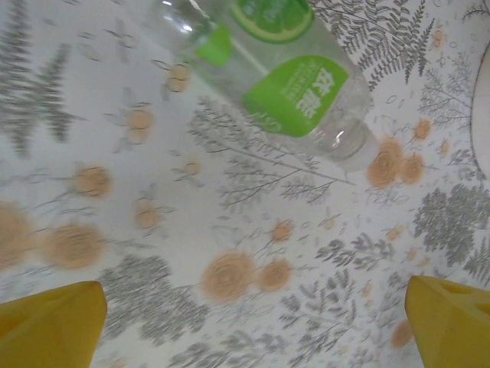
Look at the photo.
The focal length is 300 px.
camera image wise should i go up or down to be aiming at the green label at pixel (289, 101)
up
how far do I still have to push forward to be even with the green label at pixel (289, 101)
Roughly is fine.
about 87 mm
Measure the sideways offset of the green label at pixel (289, 101) from the jaws. Roughly is fine.
19 mm right
